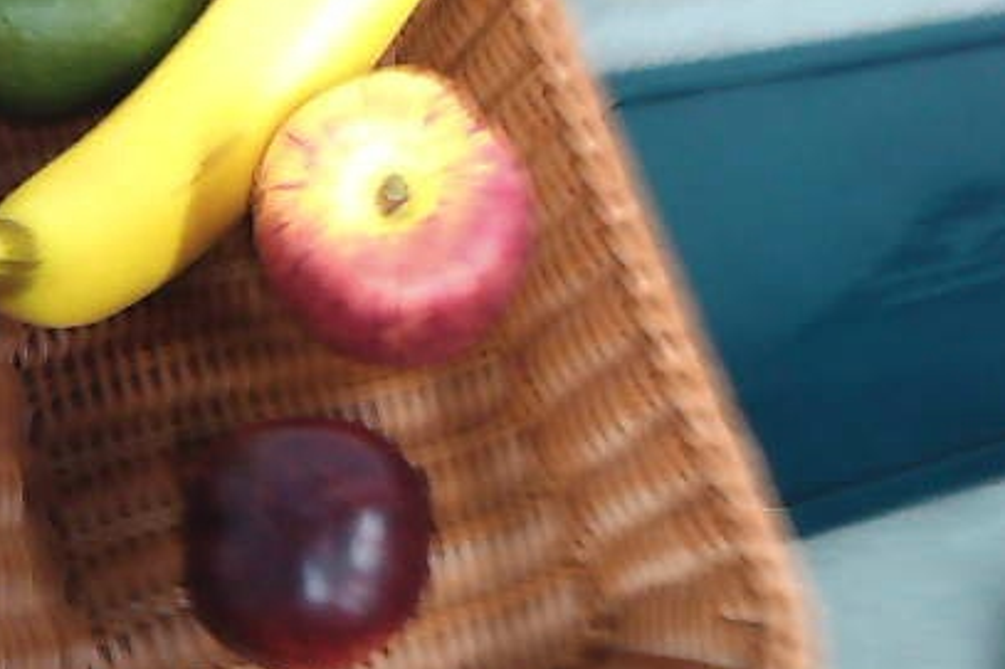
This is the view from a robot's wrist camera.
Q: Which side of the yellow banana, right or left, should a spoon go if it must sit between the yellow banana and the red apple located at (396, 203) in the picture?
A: Right
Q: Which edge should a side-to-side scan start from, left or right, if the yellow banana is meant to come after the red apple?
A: Right
